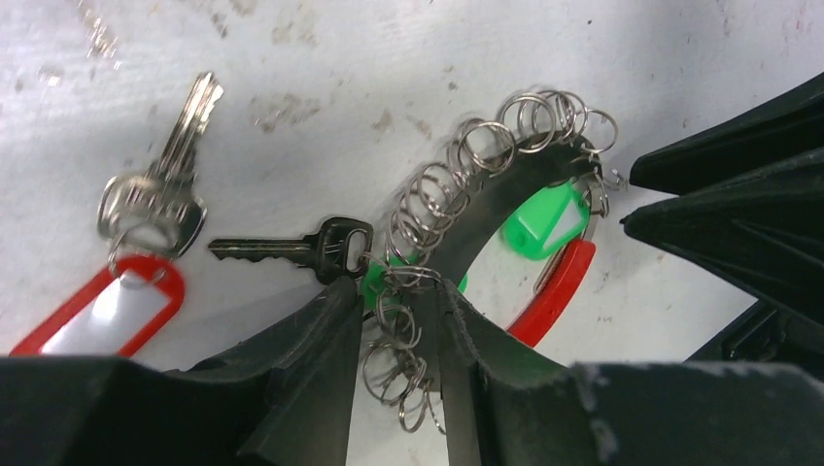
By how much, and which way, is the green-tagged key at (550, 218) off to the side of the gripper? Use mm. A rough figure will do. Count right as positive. 68
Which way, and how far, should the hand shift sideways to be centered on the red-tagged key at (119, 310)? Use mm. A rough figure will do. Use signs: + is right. -75
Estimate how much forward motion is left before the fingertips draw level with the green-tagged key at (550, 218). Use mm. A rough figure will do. 46
